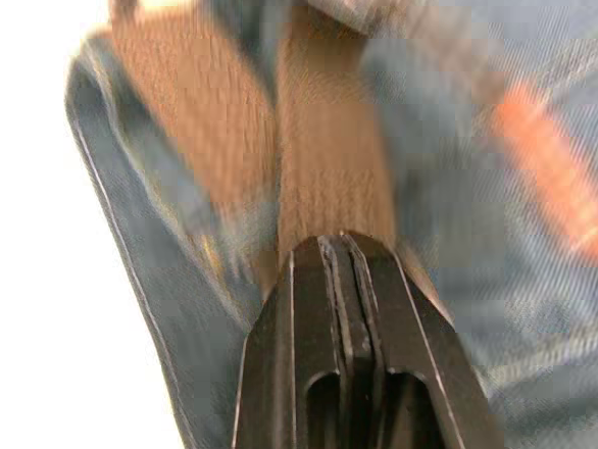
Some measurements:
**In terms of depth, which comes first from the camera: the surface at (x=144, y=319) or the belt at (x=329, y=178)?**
The belt at (x=329, y=178), I think.

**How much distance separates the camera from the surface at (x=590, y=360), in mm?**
It's about 95 mm away.

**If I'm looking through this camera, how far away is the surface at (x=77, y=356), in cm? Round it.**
About 14 cm from the camera.

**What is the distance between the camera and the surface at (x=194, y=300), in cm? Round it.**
About 12 cm.

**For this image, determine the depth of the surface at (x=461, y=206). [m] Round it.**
Around 0.11 m.

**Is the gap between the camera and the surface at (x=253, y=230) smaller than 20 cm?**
yes

